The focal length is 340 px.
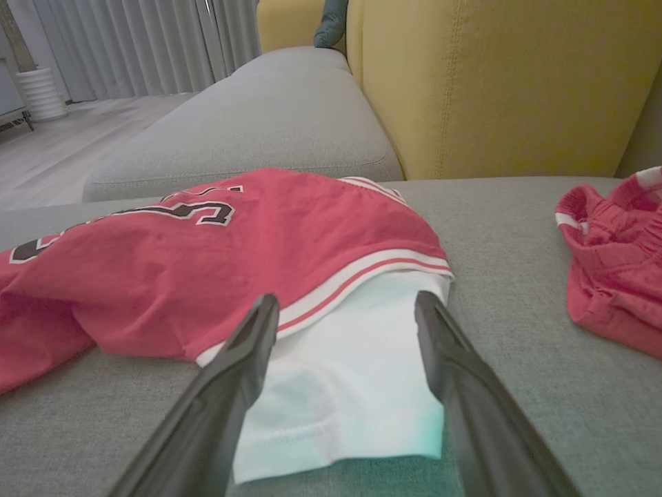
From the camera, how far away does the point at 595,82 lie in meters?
0.43

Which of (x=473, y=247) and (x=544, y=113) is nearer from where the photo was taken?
(x=473, y=247)

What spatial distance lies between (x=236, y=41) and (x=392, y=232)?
3.71m

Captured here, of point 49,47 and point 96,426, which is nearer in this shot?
point 96,426

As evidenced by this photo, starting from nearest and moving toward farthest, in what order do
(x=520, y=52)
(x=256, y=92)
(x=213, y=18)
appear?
(x=520, y=52) → (x=256, y=92) → (x=213, y=18)

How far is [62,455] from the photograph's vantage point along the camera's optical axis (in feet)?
0.47

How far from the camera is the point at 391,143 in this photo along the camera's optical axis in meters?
0.73

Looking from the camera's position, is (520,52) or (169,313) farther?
(520,52)

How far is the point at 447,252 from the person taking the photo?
24.5 centimetres

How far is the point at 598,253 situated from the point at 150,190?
1.946 ft

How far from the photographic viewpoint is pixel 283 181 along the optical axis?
0.824 ft

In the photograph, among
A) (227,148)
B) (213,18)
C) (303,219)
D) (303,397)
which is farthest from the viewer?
(213,18)

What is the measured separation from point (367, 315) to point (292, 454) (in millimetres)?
75

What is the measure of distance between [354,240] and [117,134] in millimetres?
2588

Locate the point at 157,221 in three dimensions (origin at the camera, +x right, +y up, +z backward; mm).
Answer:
(-100, 15, -200)

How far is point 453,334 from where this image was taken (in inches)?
3.35

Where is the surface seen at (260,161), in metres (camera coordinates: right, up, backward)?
(-0.115, 0.140, -0.572)

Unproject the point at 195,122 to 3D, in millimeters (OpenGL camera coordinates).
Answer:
(-280, 260, -733)

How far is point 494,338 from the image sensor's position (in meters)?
0.18

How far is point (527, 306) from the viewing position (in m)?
0.20

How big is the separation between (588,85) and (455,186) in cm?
25.3

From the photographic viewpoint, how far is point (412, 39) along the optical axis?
0.56 metres

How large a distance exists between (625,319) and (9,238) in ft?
1.59
